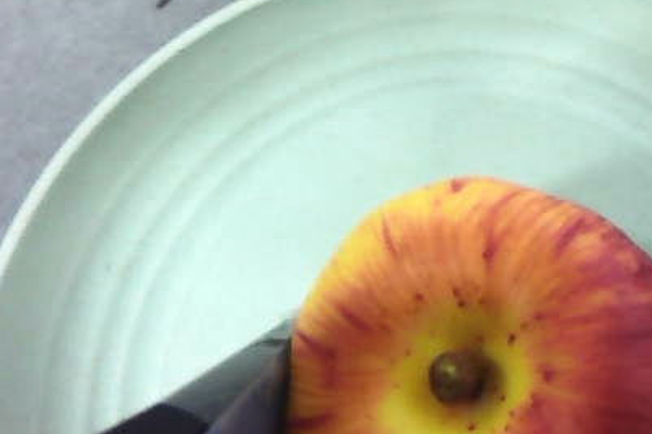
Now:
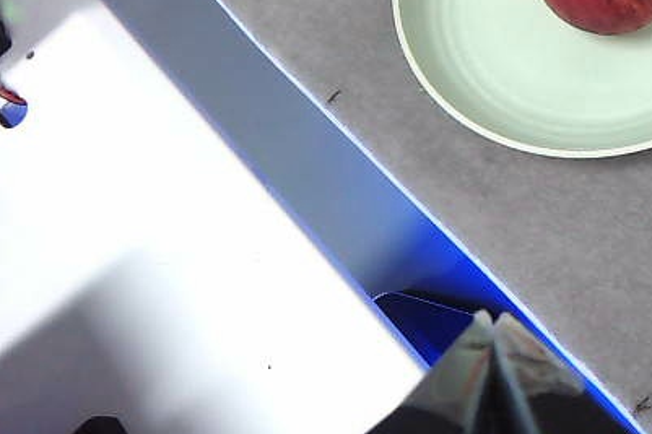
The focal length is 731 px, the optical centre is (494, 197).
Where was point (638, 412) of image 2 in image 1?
out of view
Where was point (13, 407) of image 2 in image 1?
out of view
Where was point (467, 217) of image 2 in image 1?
out of view
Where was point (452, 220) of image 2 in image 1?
out of view
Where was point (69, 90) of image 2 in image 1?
out of view
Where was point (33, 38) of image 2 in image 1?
out of view
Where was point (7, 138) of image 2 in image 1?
out of view
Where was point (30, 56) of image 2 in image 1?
out of view
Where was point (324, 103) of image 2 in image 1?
out of view
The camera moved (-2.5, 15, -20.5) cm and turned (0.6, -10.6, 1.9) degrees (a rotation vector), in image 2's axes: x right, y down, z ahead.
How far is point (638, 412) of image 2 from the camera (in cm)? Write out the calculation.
Match in image 1: out of view, so can't triangulate
Depth ≈ 31.0 cm
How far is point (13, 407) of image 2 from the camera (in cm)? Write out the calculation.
Match in image 1: out of view, so can't triangulate
Depth ≈ 39.7 cm
